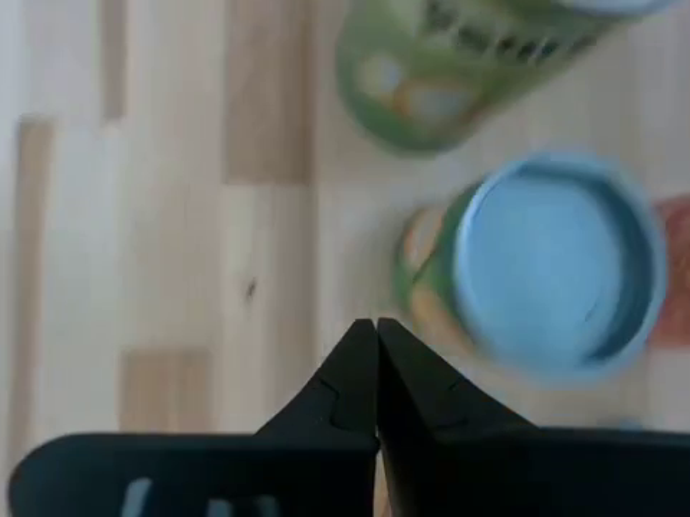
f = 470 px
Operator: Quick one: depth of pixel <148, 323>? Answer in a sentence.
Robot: It's 19.9 cm away.
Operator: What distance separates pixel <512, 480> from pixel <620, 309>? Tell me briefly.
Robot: roughly 11.7 cm
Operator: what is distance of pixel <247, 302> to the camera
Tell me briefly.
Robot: Maybe 20.9 cm.
